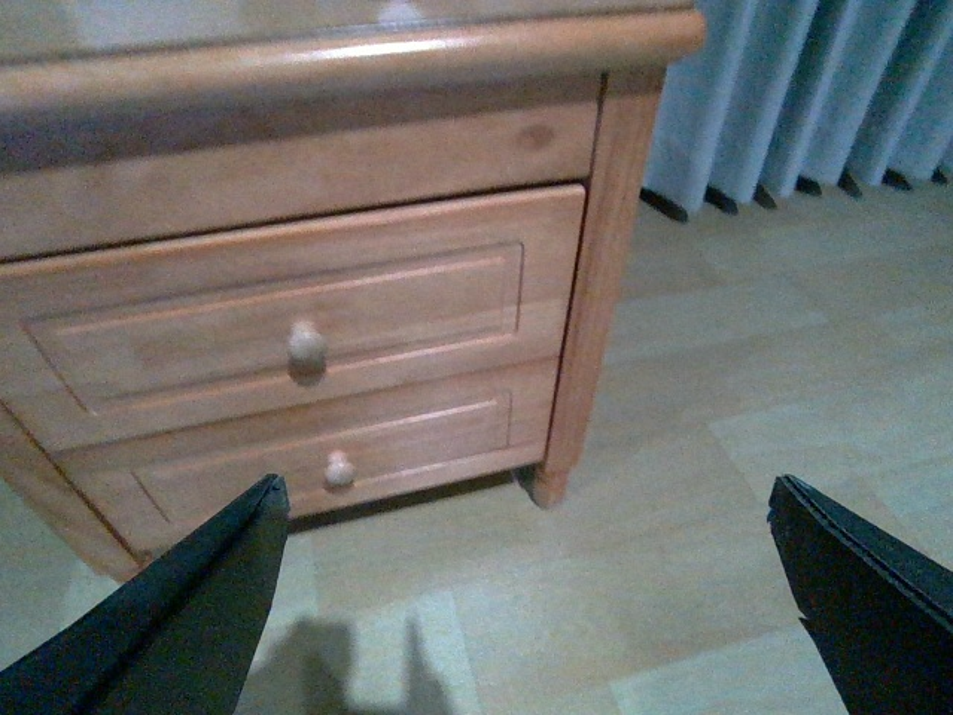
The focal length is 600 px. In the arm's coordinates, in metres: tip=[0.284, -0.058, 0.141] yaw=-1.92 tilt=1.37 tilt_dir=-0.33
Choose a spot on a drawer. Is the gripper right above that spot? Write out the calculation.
Drawer: pixel (298, 335)
Going straight down, the gripper lands: below the image
Gap right in the image ≈ -0.128 m
Gap up in the image ≈ 0.232 m
Image right, in the arm's axes = (cos(yaw), sin(yaw)) = (cos(-1.92), sin(-1.92)) = (-0.342, -0.940)
Image up, in the arm's axes = (-sin(yaw), cos(yaw)) = (0.940, -0.342)
Move = gap right × image right + gap up × image up = -0.128 × (-0.342, -0.940) + 0.232 × (0.940, -0.342) = (0.262, 0.041) m
New position = tip + move = (0.284, -0.058) + (0.262, 0.041) = (0.546, -0.017) m
Distance to move = √(0.262² + 0.041²) = 0.265 m
Lined up (within 0.02 m)? 0.265 ≥ 0.02, so no
